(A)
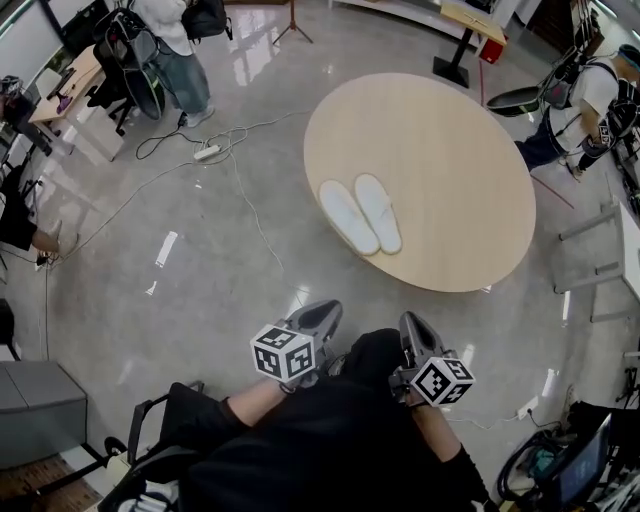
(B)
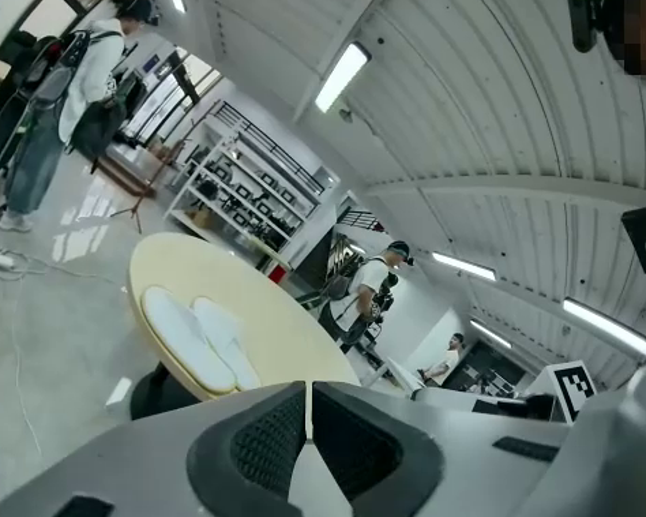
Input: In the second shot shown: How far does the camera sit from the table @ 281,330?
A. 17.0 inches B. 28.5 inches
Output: B
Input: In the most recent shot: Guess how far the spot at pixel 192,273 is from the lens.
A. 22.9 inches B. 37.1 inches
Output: A
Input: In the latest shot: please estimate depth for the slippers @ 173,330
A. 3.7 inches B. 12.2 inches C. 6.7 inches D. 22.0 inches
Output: B
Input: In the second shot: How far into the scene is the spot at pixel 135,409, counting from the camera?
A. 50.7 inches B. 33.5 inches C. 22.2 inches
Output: C
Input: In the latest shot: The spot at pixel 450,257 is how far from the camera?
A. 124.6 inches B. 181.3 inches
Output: A
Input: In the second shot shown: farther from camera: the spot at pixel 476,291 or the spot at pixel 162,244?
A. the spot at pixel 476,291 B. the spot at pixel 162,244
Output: A
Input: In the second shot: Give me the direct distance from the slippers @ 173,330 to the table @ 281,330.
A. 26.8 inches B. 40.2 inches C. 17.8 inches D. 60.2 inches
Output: C
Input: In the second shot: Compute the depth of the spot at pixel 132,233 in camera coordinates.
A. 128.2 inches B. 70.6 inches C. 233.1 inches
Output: B
